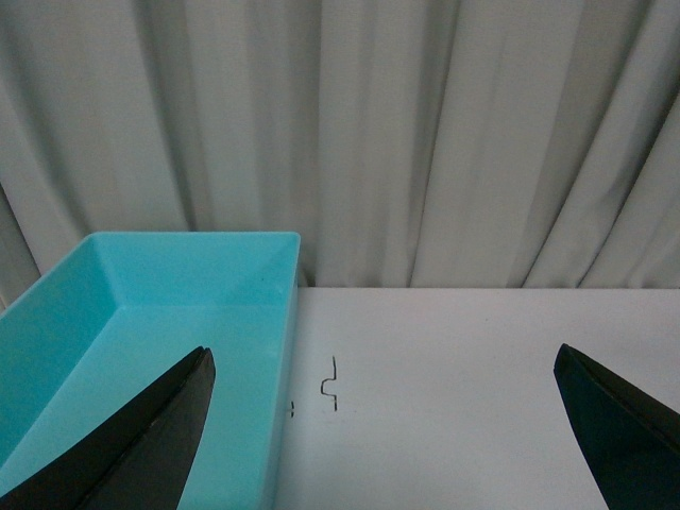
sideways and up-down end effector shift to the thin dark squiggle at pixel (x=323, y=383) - Left 25 millimetres and down 248 millimetres
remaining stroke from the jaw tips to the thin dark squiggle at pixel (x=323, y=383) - 229 millimetres
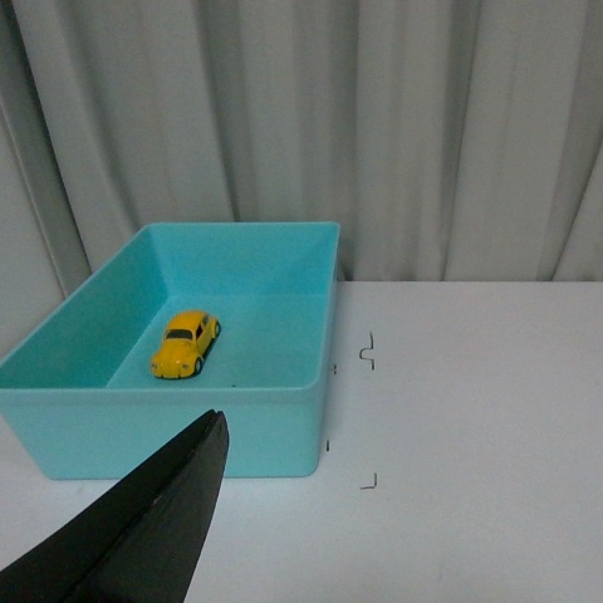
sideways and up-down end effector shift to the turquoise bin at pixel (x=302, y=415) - Left 61 millimetres and down 173 millimetres
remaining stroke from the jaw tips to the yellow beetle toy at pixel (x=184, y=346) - 336 millimetres
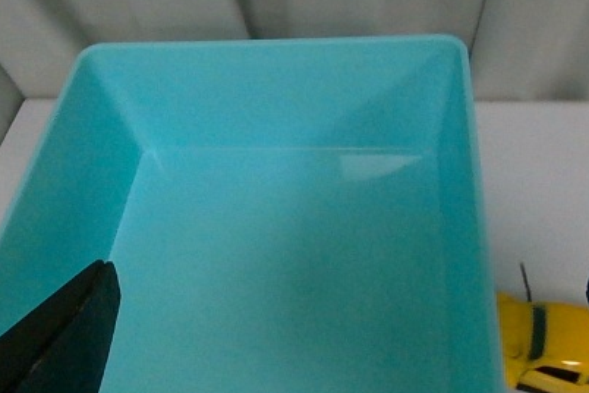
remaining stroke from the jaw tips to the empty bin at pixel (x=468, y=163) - 174 millimetres
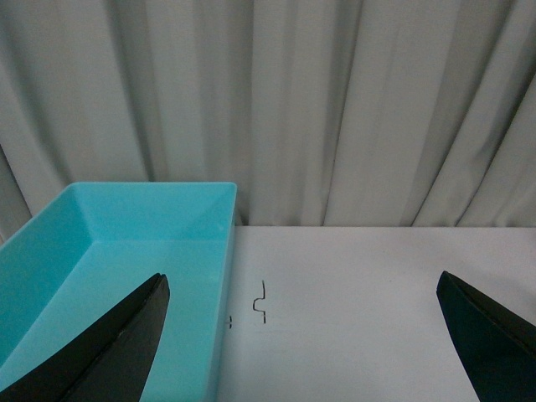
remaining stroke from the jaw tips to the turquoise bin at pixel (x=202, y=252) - 319 millimetres
